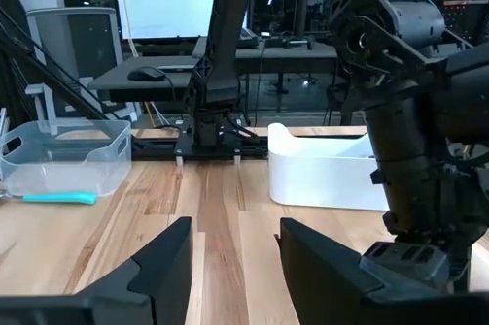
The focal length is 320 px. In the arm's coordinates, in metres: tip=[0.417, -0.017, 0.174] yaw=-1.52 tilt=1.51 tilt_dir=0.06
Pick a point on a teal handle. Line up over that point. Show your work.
Teal handle: pixel (80, 197)
Going straight down, the gripper lands: below the picture
Error right in the picture ≈ -0.205 m
Error up in the picture ≈ 0.315 m
Picture right, in the arm's axes = (cos(yaw), sin(yaw)) = (cos(-1.52), sin(-1.52)) = (0.051, -0.999)
Picture up, in the arm's axes = (-sin(yaw), cos(yaw)) = (0.999, 0.051)
Move = error right × picture right + error up × picture up = -0.205 × (0.051, -0.999) + 0.315 × (0.999, 0.051) = (0.304, 0.221) m
Target = tip + move = (0.417, -0.017) + (0.304, 0.221) = (0.721, 0.204) m
Length of the move = √(0.304² + 0.221²) = 0.376 m
Lined up before moving (within 0.02 m)? 0.376 ≥ 0.02, so no
